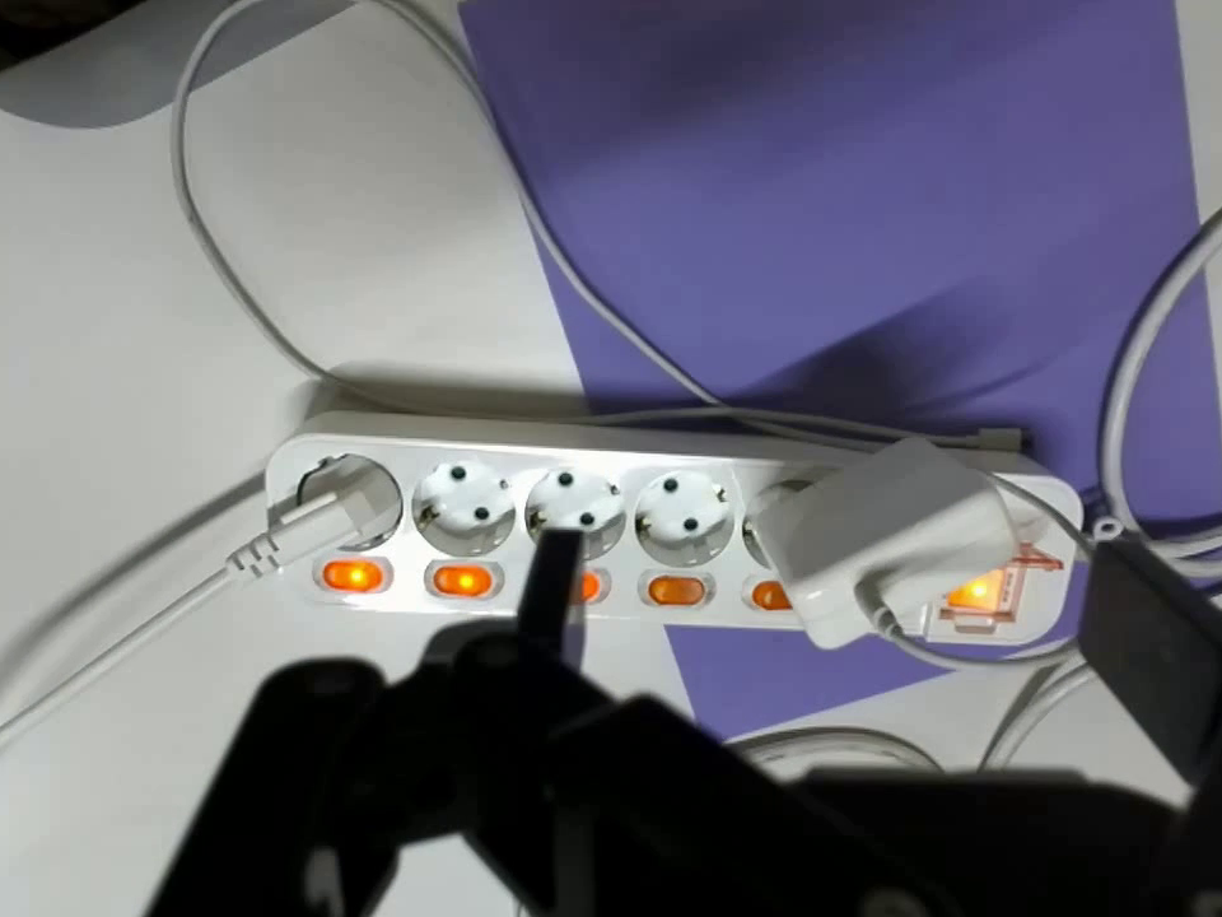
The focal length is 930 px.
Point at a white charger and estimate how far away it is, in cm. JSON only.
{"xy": [895, 530], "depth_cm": 29.1}
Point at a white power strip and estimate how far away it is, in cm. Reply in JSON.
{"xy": [504, 479], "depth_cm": 35.3}
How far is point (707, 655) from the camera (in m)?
0.425
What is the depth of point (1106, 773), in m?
0.459
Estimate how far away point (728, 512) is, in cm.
36.9
